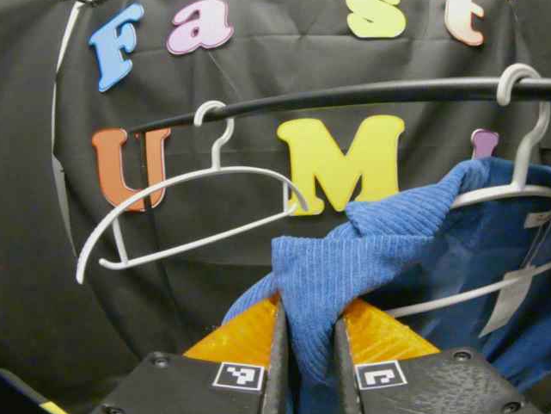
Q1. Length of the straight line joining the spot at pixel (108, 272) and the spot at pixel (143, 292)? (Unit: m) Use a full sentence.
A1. The spot at pixel (143, 292) lies at a distance from the spot at pixel (108, 272) of about 0.145 metres.

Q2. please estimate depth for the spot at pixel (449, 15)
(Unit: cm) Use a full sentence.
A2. The range from the camera to the spot at pixel (449, 15) is 49.5 centimetres.

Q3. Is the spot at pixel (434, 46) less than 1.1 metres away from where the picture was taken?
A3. yes

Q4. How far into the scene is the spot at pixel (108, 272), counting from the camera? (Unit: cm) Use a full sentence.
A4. The spot at pixel (108, 272) lies at roughly 81.1 centimetres from the camera.

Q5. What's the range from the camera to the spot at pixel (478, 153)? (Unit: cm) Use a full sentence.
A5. The spot at pixel (478, 153) sits 60.2 centimetres from the camera.

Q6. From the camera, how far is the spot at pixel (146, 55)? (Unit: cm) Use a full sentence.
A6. The z-distance from the camera to the spot at pixel (146, 55) is 63.5 centimetres.

